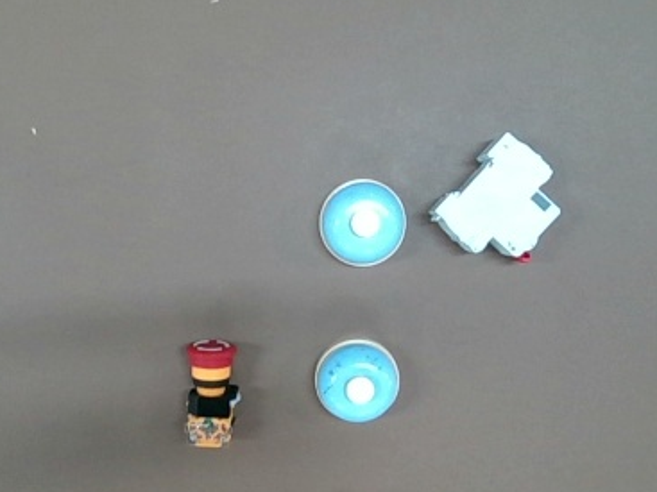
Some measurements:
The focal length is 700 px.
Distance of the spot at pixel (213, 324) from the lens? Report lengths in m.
0.530

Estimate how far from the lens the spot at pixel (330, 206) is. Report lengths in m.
0.520

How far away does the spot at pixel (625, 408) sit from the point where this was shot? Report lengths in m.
0.538

